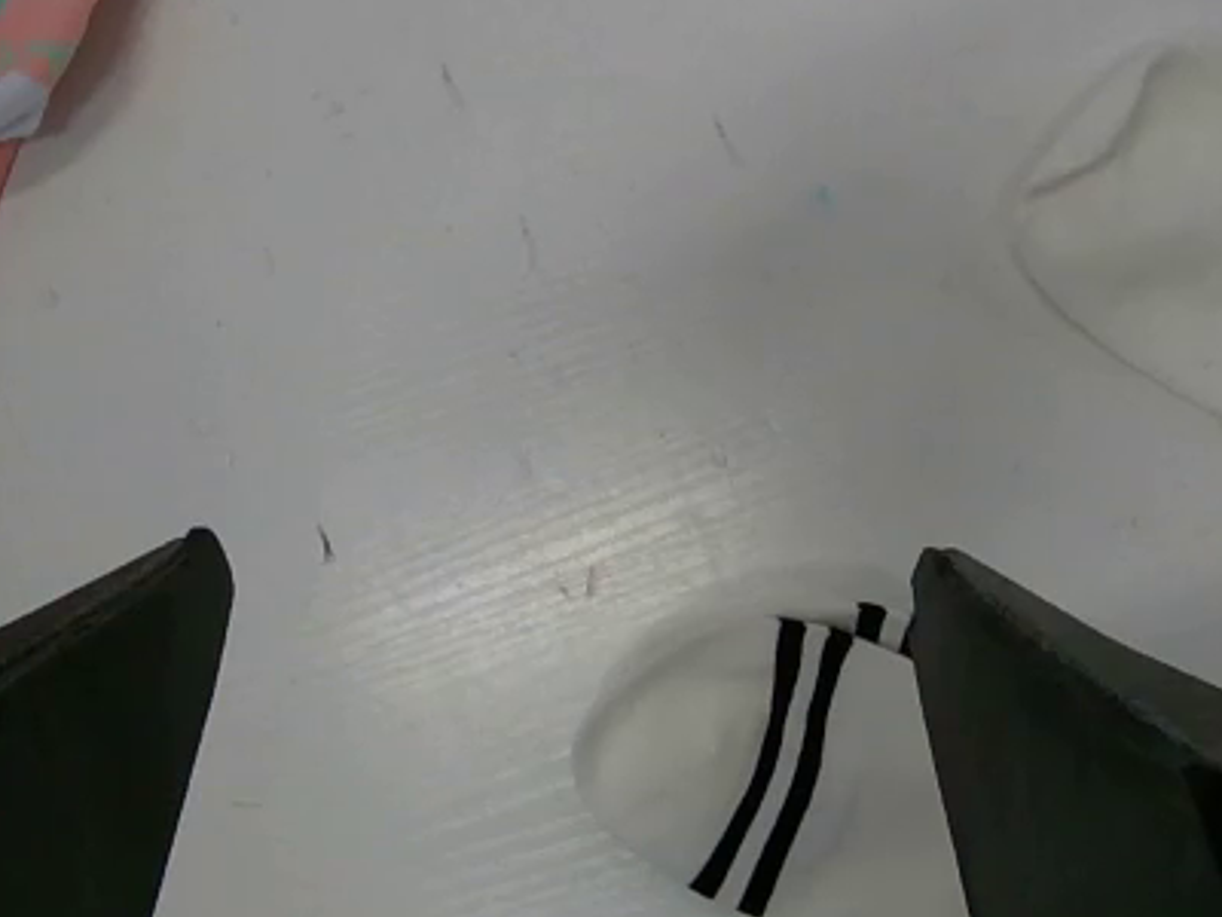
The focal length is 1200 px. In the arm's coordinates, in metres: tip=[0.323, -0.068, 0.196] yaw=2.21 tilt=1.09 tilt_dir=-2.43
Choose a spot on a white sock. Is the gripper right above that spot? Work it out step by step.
White sock: at (762, 768)
Where the gripper would land: (684, 624)
Offset right in the image ≈ 0.019 m
Offset up in the image ≈ -0.037 m
Image right, in the arm's axes = (cos(yaw), sin(yaw)) = (cos(2.21), sin(2.21)) = (-0.597, 0.803)
Image up, in the arm's axes = (-sin(yaw), cos(yaw)) = (-0.803, -0.597)
Move = offset right · image right + offset up · image up = 0.019 · (-0.597, 0.803) + (-0.037) · (-0.803, -0.597) = (0.018, 0.037) m
Goal = tip + move = (0.323, -0.068) + (0.018, 0.037) = (0.341, -0.031) m
Distance to move = √(0.018² + 0.037²) = 0.041 m
Lined up (within 0.02 m)? 0.041 ≥ 0.02, so no
